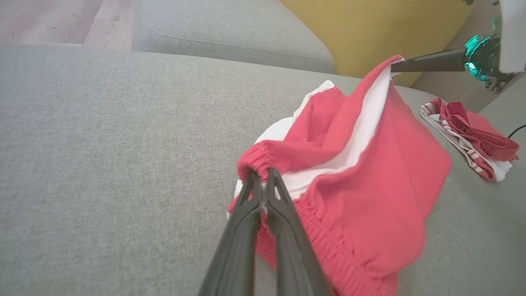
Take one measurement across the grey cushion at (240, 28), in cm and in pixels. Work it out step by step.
True size ≈ 52.9 cm
Edges: (135, 16), (317, 38)
Size in the image = sqrt((317 - 135)^2 + (38 - 16)^2) = 183 px
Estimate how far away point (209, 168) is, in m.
0.177
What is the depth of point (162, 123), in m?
0.196
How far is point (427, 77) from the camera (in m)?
0.695
